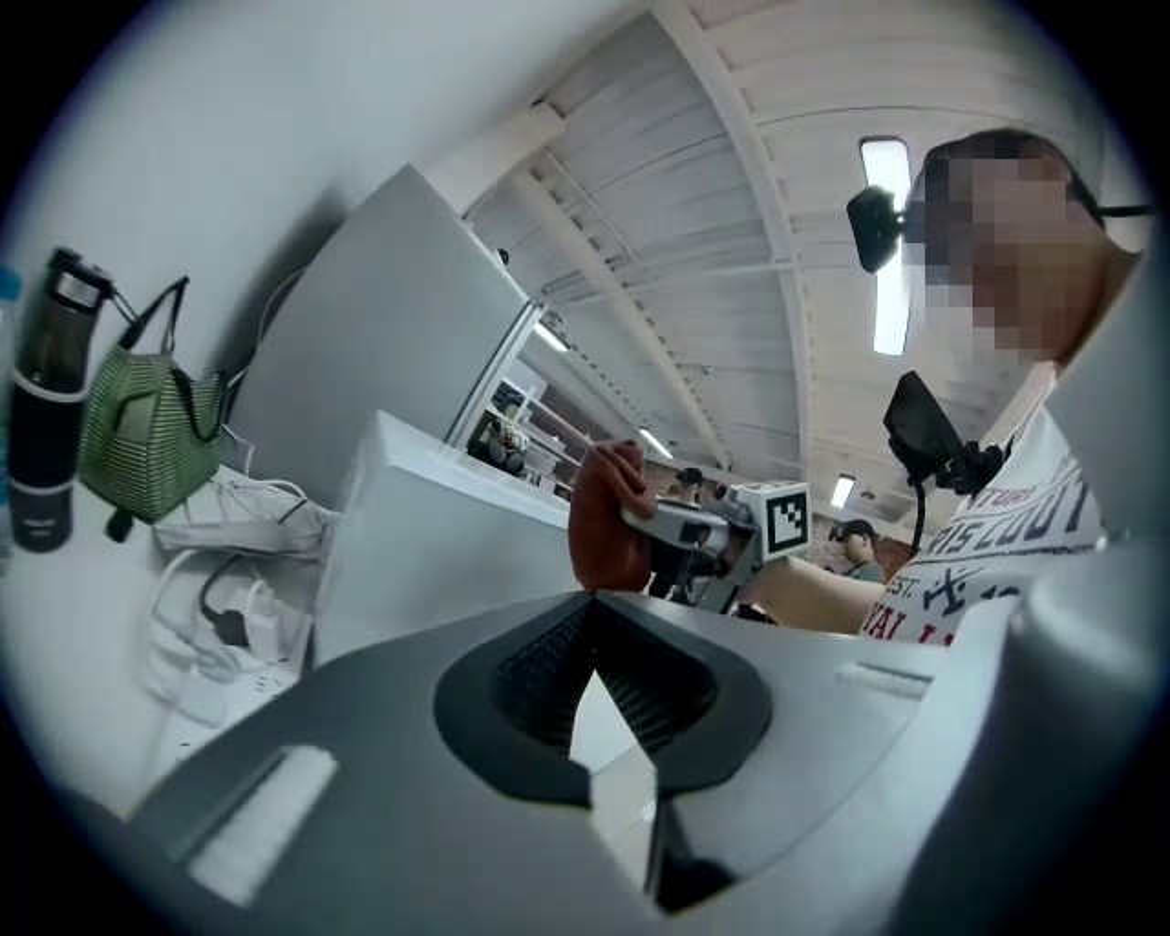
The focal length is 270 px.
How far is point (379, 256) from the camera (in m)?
0.420
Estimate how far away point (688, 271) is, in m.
1.860
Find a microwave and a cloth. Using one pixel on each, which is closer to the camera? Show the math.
Microwave: at (437, 549), depth: about 20.3 cm
Cloth: at (604, 523), depth: about 24.3 cm
Compare the depths: 20.3 < 24.3
Closer: microwave
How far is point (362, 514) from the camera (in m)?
0.164
